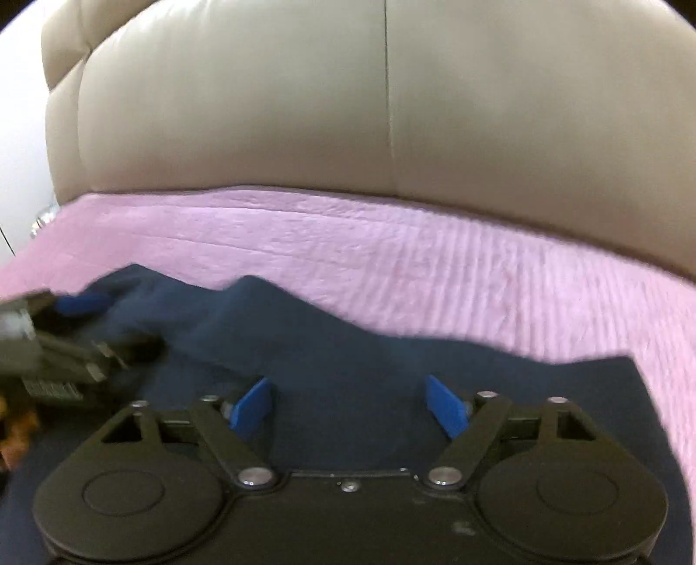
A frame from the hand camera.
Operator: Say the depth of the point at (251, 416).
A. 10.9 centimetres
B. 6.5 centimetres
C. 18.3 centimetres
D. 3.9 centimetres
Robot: A
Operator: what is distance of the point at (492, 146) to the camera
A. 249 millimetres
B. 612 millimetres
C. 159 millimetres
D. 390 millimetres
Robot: A
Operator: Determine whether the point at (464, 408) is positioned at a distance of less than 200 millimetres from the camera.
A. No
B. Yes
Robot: B
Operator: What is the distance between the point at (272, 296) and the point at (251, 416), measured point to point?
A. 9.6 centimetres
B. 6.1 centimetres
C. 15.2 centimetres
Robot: A
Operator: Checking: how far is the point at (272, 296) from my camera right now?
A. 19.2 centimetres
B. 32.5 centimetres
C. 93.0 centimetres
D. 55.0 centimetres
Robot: A
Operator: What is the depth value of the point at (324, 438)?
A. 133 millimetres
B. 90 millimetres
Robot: A
